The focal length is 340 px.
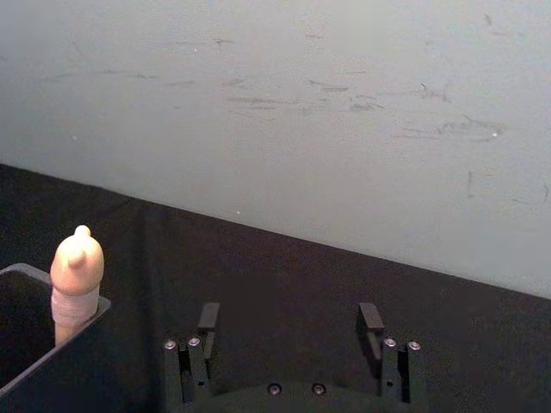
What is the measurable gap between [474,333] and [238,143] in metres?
0.309

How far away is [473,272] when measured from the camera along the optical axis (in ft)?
1.180

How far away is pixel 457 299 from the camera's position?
0.320 meters

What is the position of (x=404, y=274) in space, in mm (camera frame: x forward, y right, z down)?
(353, 136, 70)

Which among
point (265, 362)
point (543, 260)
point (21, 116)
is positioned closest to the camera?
point (265, 362)

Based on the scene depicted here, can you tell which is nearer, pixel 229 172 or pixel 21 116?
pixel 229 172

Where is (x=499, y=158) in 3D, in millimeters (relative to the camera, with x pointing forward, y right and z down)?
(304, 205, -44)

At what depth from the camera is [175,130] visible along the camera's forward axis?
439mm

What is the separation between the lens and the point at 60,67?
469 mm

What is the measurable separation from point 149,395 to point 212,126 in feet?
0.956

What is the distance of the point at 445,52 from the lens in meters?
0.287

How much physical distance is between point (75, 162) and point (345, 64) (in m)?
0.450

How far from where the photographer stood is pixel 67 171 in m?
0.560

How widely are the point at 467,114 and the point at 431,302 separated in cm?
17.6

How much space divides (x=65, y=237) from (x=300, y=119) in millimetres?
312

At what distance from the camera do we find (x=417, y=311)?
0.309 m

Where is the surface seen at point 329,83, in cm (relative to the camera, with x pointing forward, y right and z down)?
(33.8, 5.5, -12.3)

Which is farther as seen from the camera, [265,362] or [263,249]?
[263,249]

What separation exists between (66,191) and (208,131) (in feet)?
0.878

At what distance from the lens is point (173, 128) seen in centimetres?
43.8

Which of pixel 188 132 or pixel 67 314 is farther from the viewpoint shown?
pixel 188 132

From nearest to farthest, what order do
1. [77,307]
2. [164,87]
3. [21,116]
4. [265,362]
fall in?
[77,307]
[265,362]
[164,87]
[21,116]

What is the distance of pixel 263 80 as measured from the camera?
0.364 meters
